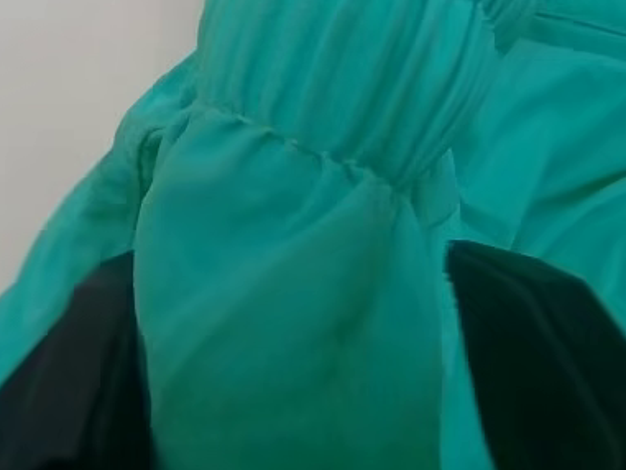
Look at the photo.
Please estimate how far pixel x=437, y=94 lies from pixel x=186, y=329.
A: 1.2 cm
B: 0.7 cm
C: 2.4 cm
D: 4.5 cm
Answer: D
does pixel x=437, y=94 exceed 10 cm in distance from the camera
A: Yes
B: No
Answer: B
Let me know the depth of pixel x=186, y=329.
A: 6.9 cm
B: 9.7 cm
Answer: A
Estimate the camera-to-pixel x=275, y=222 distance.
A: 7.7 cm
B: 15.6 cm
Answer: A
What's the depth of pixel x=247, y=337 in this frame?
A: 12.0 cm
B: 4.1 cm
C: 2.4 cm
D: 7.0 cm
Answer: D
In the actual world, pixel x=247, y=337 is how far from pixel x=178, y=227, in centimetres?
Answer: 1.5 cm
